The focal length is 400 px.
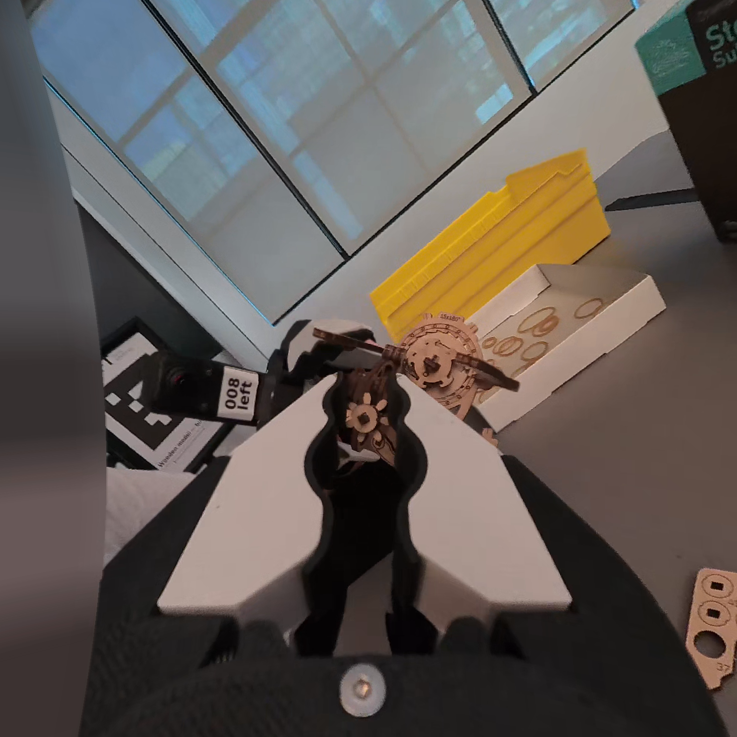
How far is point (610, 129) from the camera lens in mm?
2787

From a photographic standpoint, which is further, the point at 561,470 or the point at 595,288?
the point at 595,288

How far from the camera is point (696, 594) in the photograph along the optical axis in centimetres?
16.4

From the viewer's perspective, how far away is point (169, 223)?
8.884ft

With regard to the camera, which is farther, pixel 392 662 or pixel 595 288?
pixel 595 288

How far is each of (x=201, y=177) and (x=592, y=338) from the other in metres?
2.908

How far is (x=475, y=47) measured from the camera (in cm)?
267.7

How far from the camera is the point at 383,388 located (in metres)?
0.158

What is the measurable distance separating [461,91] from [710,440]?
10.050ft

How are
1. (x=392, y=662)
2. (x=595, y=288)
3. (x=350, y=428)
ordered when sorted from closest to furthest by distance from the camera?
1. (x=392, y=662)
2. (x=350, y=428)
3. (x=595, y=288)

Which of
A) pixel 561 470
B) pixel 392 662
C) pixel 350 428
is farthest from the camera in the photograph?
pixel 561 470

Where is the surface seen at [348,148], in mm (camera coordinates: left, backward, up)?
(126, -2745, 1354)

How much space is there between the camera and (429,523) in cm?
7.4

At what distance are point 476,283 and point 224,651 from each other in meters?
0.484

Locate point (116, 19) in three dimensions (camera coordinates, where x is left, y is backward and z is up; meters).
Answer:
(1.393, -2.469, 1.886)

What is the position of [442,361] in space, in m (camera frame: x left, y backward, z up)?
(-0.031, -0.171, 0.000)

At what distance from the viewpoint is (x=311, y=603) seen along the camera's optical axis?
69 mm

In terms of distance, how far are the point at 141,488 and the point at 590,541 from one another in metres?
0.439

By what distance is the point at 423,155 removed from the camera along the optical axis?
2794mm

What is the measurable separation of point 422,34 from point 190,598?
128.44 inches

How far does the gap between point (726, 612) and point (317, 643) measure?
24.4cm

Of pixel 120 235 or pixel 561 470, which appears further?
pixel 120 235

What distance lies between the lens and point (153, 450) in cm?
80.0
